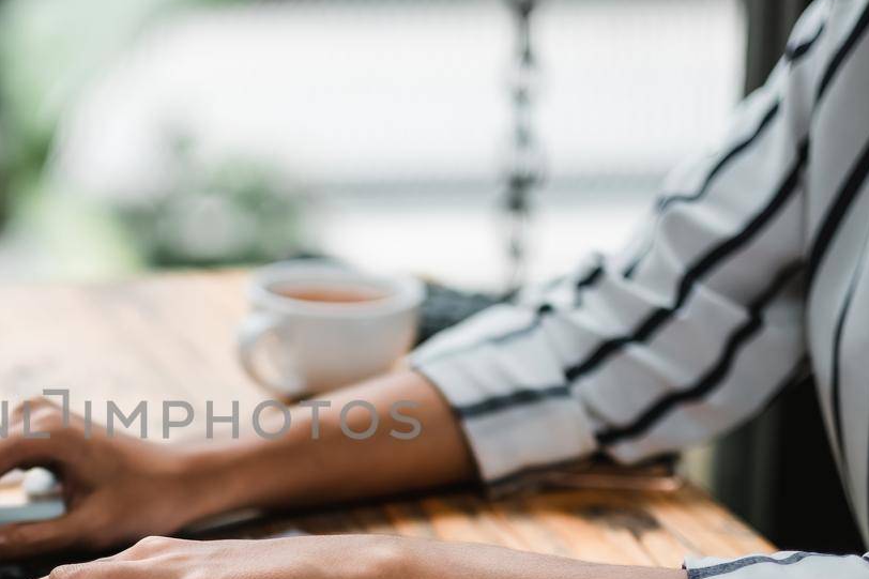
Camera distance of the white coffee cup?
Options: 7 feet | 5 feet
Answer:
5 feet
So how far away from us is the shirt sleeve near (654, 308) in this picture?
Options: 3 feet | 4 feet | 8 feet
Answer:
4 feet
